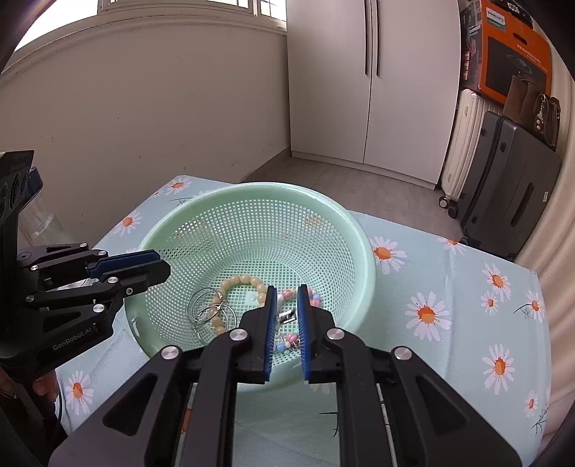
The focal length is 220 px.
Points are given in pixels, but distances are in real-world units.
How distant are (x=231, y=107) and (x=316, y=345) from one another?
1.038 metres

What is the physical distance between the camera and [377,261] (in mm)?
255

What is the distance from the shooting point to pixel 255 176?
3.982ft

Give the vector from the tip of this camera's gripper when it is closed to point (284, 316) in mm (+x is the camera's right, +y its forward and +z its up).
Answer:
(-1, 76, -39)

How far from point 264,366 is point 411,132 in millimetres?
1345

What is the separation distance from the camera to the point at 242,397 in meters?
0.153

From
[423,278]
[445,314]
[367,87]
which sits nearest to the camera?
[445,314]

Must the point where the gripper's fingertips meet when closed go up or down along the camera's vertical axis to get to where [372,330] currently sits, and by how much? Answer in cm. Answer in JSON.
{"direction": "down", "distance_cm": 5.4}

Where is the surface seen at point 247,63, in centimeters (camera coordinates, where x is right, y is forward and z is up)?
(-17.9, 80.1, 84.1)

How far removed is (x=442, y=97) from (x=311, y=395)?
135.3cm

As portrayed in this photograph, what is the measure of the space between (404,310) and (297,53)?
4.578ft

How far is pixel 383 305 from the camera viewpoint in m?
0.213

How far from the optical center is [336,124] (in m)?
1.191

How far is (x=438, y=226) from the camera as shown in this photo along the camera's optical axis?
91.2cm

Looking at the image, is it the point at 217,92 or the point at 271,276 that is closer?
the point at 271,276

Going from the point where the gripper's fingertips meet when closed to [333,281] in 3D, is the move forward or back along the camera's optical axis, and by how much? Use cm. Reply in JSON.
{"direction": "forward", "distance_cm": 7.5}

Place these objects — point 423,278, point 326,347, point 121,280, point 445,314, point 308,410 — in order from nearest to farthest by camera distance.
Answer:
1. point 326,347
2. point 121,280
3. point 308,410
4. point 445,314
5. point 423,278

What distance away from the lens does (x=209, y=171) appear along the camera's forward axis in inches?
35.24

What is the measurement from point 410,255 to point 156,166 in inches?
30.30

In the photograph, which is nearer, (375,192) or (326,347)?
(326,347)

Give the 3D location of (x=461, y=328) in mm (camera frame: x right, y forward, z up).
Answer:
(200, 174, -102)

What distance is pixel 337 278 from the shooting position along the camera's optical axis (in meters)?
0.200

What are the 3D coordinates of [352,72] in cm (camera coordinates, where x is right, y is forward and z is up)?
(37.2, 92.0, 92.1)

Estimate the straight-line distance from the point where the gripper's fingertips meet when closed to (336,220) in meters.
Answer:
0.102

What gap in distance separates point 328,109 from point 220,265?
1.248 metres

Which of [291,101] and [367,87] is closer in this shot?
[367,87]

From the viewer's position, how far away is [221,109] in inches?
31.80
